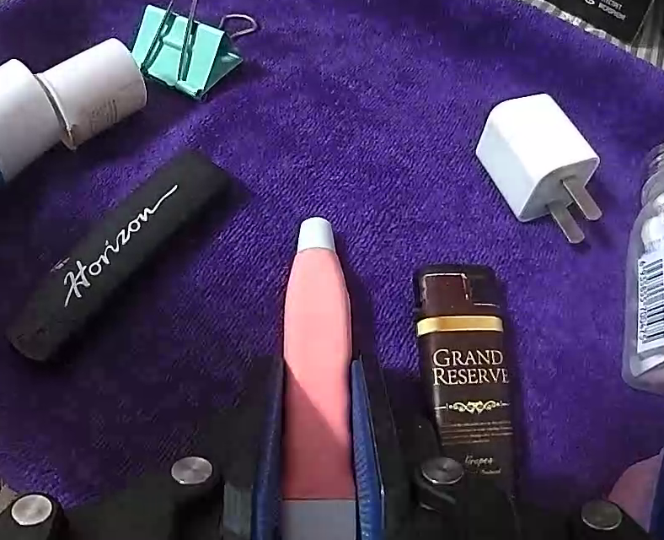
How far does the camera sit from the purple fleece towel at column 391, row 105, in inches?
7.0 in
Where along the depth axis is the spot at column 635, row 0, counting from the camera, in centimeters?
20.1 cm
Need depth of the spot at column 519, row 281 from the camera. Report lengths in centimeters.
14.5 cm
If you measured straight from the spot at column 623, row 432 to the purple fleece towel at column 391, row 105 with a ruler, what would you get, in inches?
5.2 in
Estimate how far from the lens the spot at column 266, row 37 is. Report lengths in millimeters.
192 mm
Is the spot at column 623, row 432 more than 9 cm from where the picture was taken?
yes
